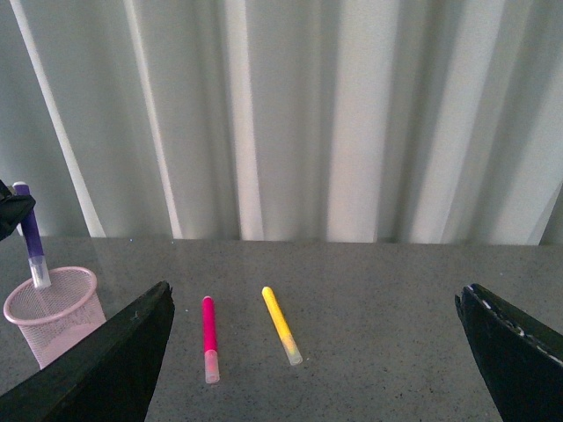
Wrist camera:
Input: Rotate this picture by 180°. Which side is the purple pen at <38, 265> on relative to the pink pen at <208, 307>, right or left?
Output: Right.
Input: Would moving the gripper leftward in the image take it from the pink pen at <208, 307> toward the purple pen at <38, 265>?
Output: Yes.
